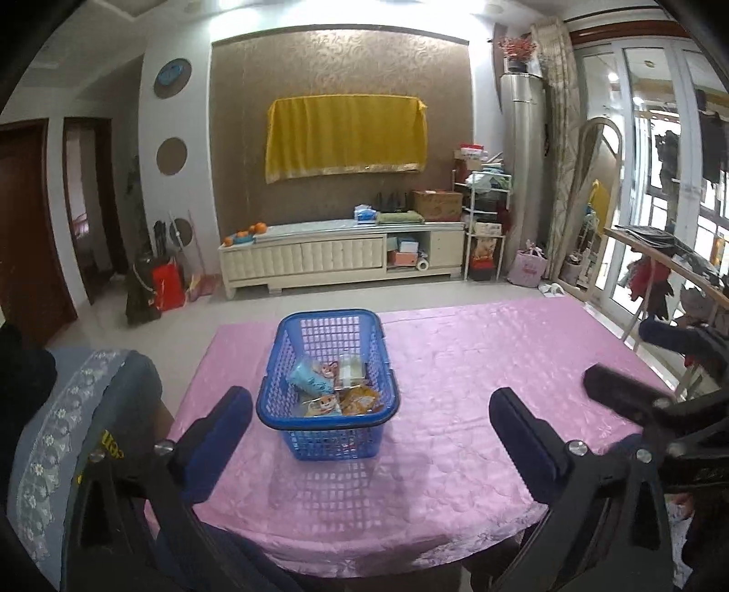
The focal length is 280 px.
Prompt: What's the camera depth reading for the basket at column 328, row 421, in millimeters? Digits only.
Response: 282

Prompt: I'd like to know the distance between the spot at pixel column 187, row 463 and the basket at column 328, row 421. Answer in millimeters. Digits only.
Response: 235

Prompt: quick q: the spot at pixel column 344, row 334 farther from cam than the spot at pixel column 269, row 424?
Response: yep

